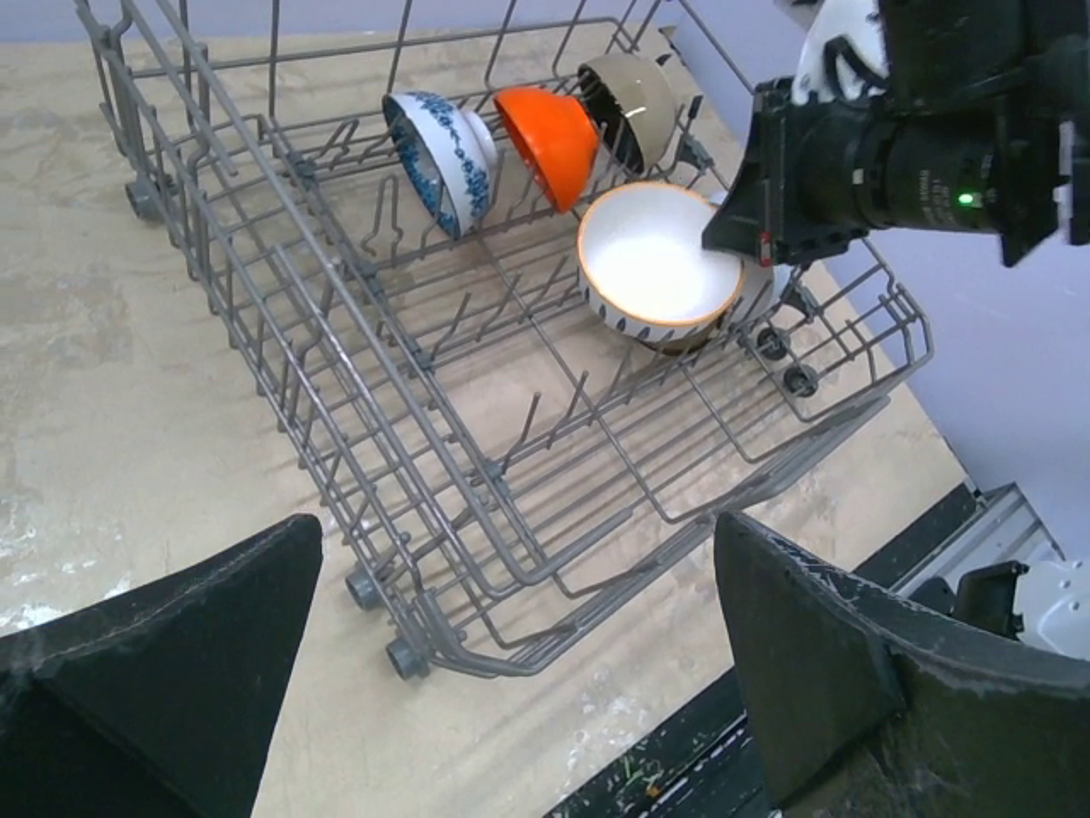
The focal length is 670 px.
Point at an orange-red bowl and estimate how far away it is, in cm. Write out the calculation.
Pixel: (550, 128)
Endpoints: (523, 87), (585, 185)
Apparent size = √((585 − 523)² + (185 − 87)²) = 116 px
Actual size ≈ 9.0 cm
Distance = focal length × actual size ÷ apparent size = 670 × 9.0 ÷ 116 = 52.0 cm
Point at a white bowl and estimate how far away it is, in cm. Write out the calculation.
Pixel: (659, 288)
Endpoints: (616, 190), (691, 335)
Apparent size = √((691 − 616)² + (335 − 190)²) = 163 px
Actual size ≈ 11.2 cm
Distance = focal length × actual size ÷ apparent size = 670 × 11.2 ÷ 163 = 46.0 cm
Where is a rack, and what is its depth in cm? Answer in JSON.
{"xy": [516, 464], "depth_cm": 53.6}
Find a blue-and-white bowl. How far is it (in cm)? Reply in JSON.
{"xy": [445, 144], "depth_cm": 46.8}
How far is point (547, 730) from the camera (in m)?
0.462
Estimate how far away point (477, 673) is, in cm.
33.5
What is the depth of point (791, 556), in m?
0.110
